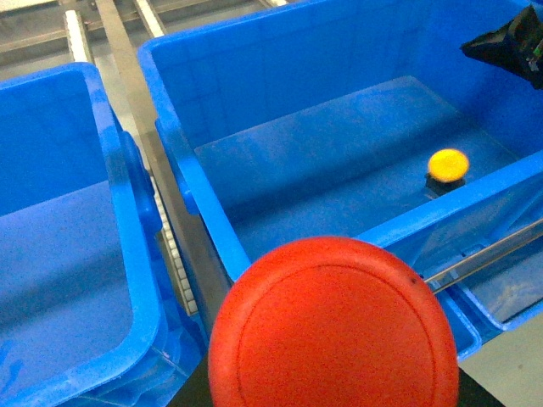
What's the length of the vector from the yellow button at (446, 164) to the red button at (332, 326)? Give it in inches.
15.6 inches
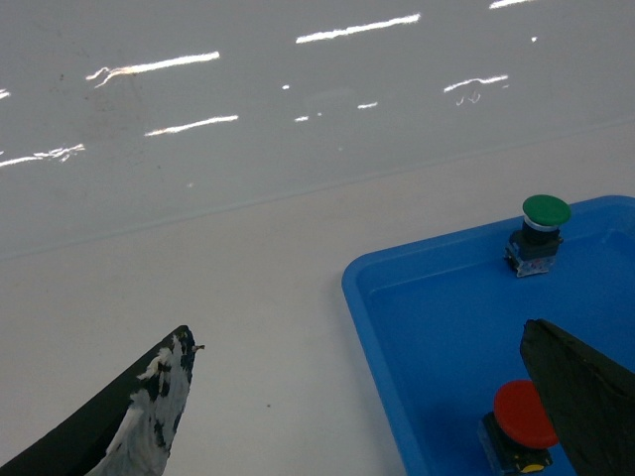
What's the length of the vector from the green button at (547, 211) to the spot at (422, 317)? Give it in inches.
5.5 inches
